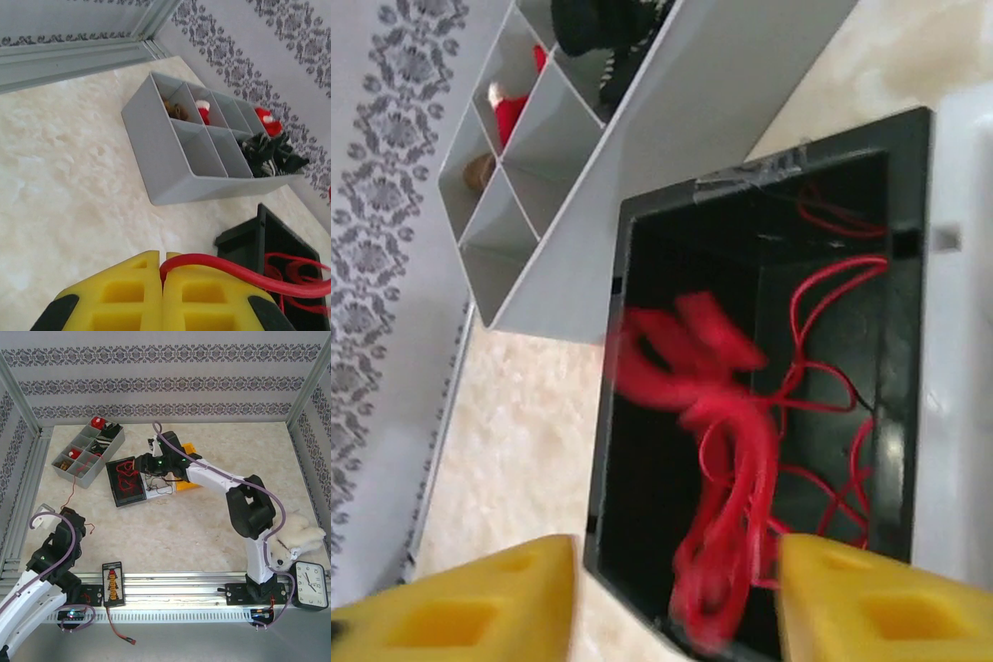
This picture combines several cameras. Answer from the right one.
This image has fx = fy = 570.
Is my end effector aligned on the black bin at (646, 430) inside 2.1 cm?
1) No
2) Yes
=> 1)
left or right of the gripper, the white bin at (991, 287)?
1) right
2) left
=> 1)
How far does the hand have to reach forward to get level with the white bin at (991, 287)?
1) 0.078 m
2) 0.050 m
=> 2)
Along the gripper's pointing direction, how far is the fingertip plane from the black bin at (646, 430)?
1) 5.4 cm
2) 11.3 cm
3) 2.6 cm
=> 2)
